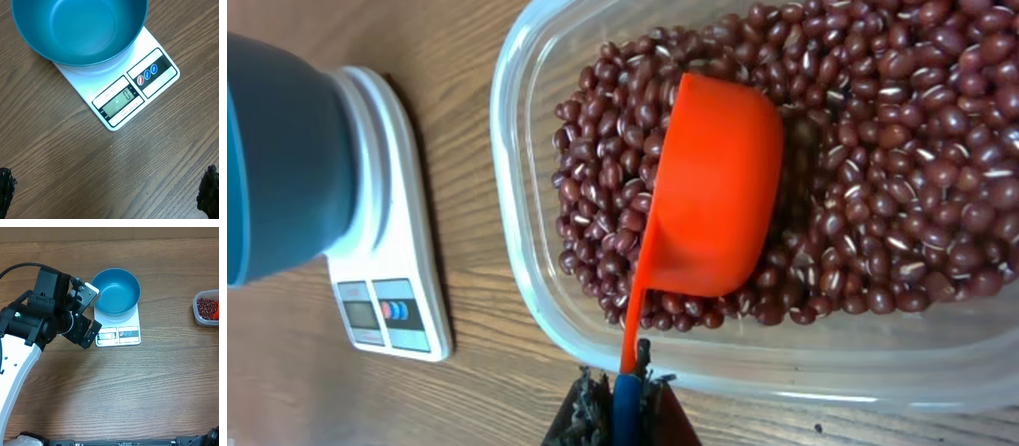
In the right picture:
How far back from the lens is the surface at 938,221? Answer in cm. roughly 11.3 centimeters
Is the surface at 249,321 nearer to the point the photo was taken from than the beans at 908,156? no
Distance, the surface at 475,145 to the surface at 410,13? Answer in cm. roughly 11.5 centimeters
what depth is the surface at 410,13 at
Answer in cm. roughly 33.5 centimeters
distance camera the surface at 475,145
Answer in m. roughly 0.302 meters
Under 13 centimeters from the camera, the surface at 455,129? no
